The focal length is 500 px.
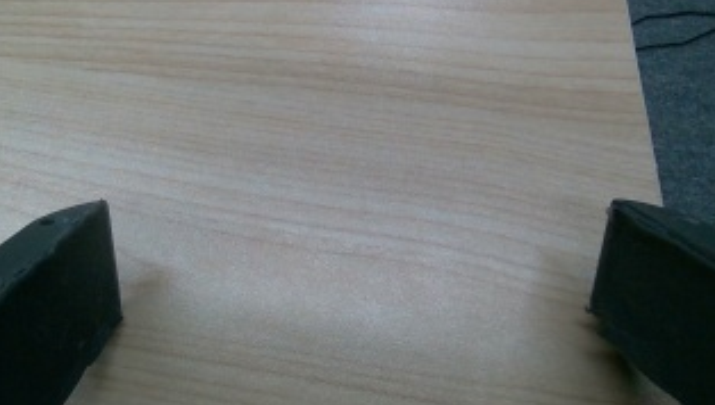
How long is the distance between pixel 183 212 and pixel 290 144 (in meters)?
0.03

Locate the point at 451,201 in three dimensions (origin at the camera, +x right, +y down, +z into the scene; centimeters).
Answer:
(2.0, 0.0, 11.0)

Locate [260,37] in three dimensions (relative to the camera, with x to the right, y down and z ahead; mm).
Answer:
(-26, -43, 127)

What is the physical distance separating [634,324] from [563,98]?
6.2 cm

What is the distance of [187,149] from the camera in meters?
0.11

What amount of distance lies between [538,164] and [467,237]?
25mm

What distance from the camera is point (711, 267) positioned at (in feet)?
0.22

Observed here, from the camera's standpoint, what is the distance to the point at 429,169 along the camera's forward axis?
113mm

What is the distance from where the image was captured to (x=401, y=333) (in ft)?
0.32

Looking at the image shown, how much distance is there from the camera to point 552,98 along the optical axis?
124 millimetres

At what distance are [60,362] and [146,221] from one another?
0.04 meters

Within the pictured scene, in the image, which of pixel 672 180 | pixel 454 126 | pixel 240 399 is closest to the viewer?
pixel 240 399

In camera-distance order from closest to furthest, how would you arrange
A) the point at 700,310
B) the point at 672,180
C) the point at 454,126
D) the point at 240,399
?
the point at 700,310, the point at 240,399, the point at 454,126, the point at 672,180

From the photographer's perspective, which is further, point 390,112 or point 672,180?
point 672,180

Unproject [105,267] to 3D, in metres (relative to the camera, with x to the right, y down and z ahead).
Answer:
(-0.041, 0.010, 0.077)

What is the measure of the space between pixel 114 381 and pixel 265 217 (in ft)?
0.14

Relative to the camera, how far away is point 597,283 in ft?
0.29

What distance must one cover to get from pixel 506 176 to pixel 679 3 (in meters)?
1.29

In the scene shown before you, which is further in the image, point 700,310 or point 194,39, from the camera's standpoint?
point 194,39

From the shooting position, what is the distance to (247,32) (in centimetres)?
12.8

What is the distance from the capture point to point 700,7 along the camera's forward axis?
3.696 ft

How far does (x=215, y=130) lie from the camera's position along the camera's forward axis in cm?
11.4

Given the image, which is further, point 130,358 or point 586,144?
point 586,144
